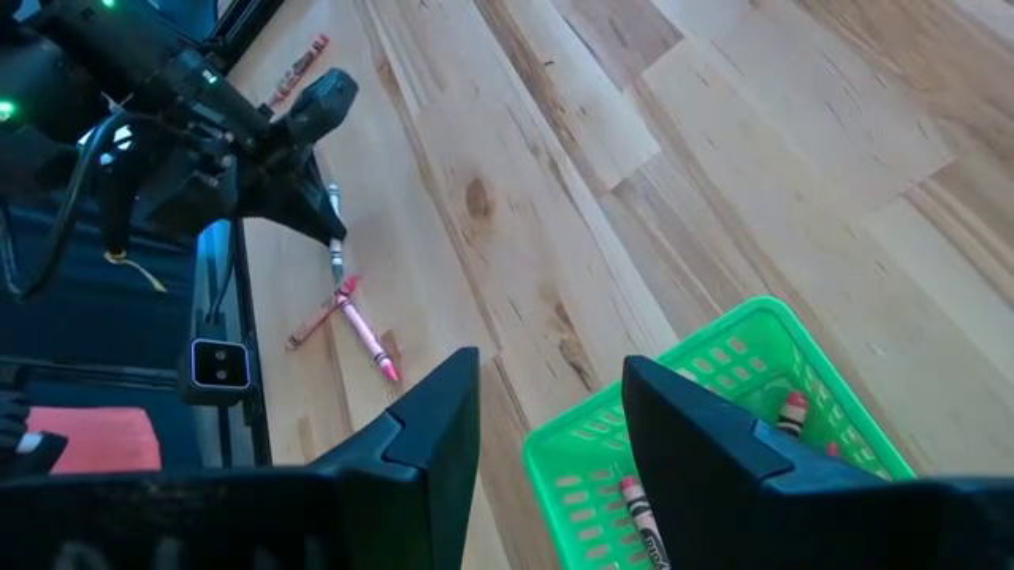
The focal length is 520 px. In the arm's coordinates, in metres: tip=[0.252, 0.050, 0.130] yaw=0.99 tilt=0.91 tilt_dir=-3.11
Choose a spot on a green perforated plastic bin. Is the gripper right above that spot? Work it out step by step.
Green perforated plastic bin: at (761, 395)
Going straight down, the gripper lands at: (742, 422)
Gap right in the picture ≈ 0.010 m
Gap up in the picture ≈ 0.010 m
Picture right, in the arm's axes = (cos(yaw), sin(yaw)) = (cos(0.99), sin(0.99)) = (0.549, 0.836)
Picture up, in the arm's axes = (-sin(yaw), cos(yaw)) = (-0.836, 0.549)
Move = gap right × picture right + gap up × picture up = 0.010 × (0.549, 0.836) + 0.010 × (-0.836, 0.549) = (-0.003, 0.014) m
New position = tip + move = (0.252, 0.050) + (-0.003, 0.014) = (0.249, 0.064) m
Length of the move = √((-0.003)² + 0.014²) = 0.014 m
Lined up (within 0.02 m)? 0.014 < 0.02, so yes
